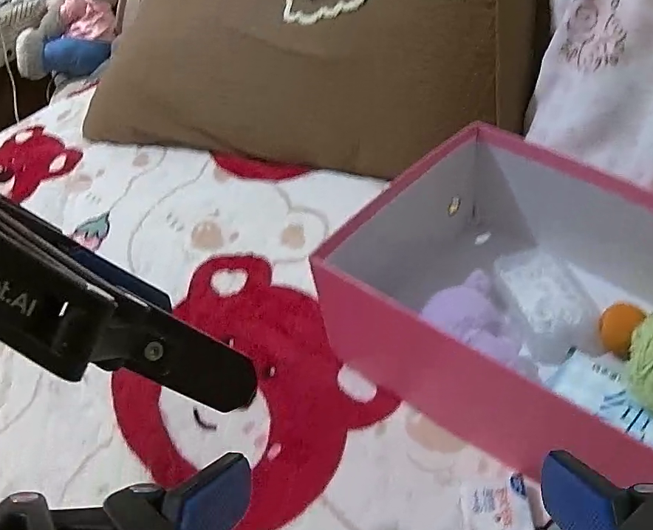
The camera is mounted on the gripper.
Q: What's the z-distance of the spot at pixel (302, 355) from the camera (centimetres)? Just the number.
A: 42.8
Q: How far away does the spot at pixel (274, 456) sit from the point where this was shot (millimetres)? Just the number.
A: 367
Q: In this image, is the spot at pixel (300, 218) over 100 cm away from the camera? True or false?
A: False
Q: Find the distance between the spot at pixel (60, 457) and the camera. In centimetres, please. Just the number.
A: 38.0
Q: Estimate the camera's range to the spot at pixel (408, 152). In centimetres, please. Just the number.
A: 52.5
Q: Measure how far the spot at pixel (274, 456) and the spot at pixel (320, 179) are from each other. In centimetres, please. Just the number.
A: 32.0
